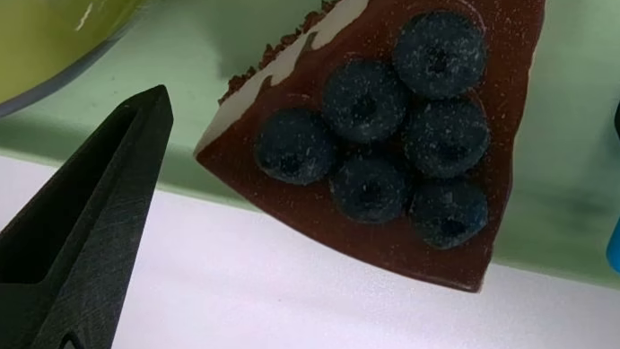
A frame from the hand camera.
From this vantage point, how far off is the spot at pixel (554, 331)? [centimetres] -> 18.9 cm
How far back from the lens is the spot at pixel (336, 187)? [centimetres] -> 11.2 cm
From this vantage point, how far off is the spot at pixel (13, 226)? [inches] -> 3.3 in
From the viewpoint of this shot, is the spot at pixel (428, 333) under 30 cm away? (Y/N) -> Y
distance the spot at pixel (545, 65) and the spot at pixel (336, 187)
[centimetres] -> 6.8 cm
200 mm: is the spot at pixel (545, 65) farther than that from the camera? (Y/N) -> N
